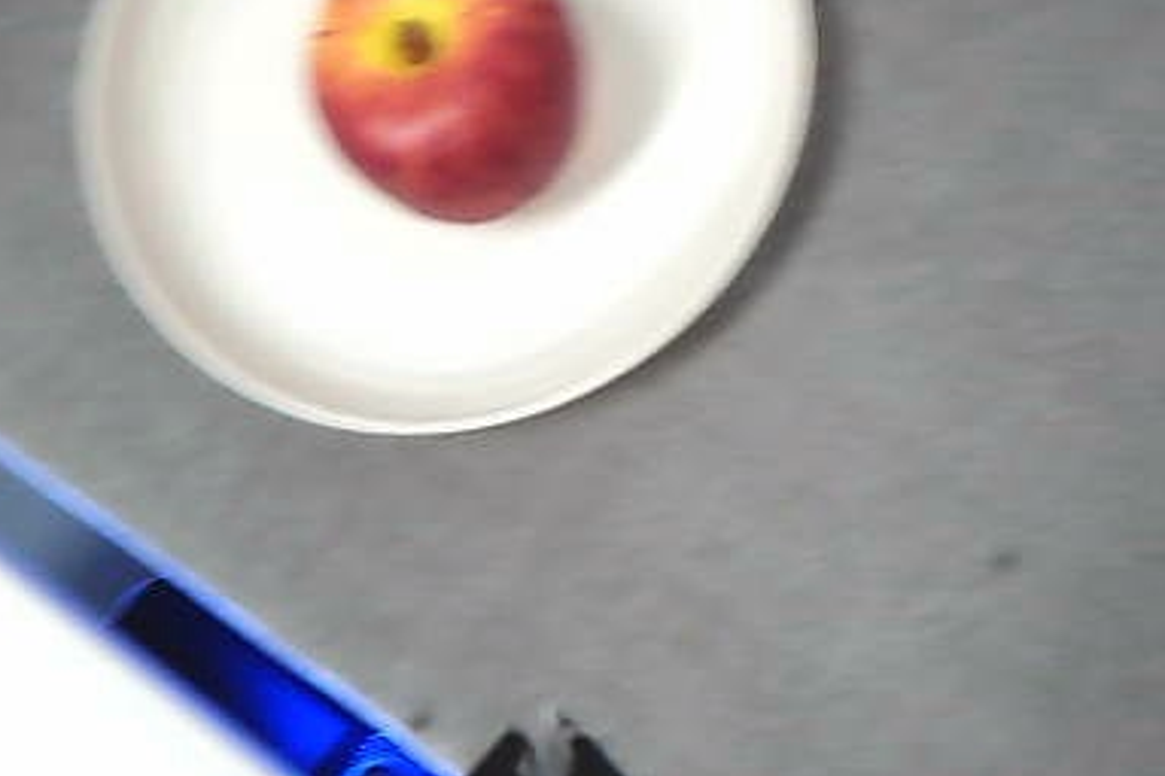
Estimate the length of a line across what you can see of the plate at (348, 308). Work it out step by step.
Actual span ≈ 20.5 cm
Opposite edges: (77, 100), (810, 100)
Apparent span = 810 - 77 = 733 px
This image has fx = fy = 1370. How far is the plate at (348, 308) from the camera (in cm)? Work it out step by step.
Depth = focal length * actual span / apparent span = 1370 * 20.5 / 733 = 38.3 cm
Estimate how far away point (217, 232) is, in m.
0.395
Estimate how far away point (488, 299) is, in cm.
38.7
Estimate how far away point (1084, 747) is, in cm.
35.6
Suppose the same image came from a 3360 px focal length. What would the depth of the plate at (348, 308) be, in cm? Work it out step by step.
Depth = focal length * actual span / apparent span = 3360 * 20.5 / 733 = 94.0 cm
